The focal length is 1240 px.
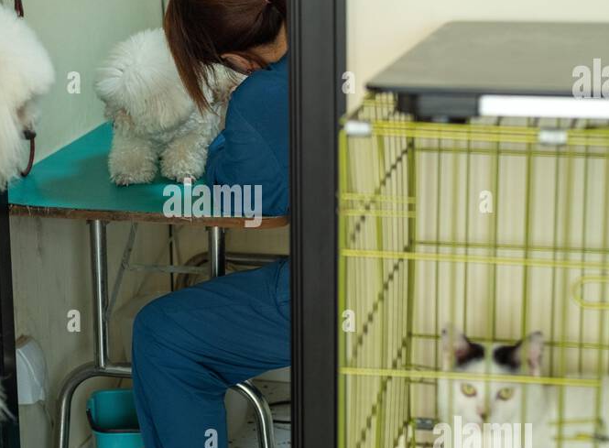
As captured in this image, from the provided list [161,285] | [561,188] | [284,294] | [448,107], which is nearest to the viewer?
[448,107]

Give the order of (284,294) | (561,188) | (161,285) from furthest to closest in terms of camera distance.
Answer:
(161,285)
(284,294)
(561,188)

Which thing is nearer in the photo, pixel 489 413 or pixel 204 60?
pixel 489 413

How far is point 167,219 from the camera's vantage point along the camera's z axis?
7.44ft

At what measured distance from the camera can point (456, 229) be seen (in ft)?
5.22

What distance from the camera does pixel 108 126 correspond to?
3048mm

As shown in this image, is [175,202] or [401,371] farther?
[175,202]

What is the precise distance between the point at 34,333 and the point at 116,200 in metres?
0.44

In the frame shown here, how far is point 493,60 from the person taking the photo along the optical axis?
4.30 feet

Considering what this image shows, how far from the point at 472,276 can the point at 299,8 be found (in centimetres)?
41

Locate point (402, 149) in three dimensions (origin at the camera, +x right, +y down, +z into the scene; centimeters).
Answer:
(12, -9, 155)

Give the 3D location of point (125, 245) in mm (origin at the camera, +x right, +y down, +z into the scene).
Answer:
(-449, 53, 3090)

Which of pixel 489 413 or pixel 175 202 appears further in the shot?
pixel 175 202

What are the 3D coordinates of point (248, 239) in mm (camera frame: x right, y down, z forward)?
(-159, 44, 3535)

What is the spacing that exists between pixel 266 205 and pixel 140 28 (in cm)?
114

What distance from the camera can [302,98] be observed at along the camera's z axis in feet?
5.21

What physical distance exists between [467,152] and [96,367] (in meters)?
1.30

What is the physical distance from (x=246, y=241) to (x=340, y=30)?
1.99m

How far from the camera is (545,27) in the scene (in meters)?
1.54

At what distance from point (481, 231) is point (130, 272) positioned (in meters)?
1.71

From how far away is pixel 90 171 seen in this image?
8.58 feet

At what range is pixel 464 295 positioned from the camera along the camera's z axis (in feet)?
5.36

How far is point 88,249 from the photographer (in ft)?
9.61
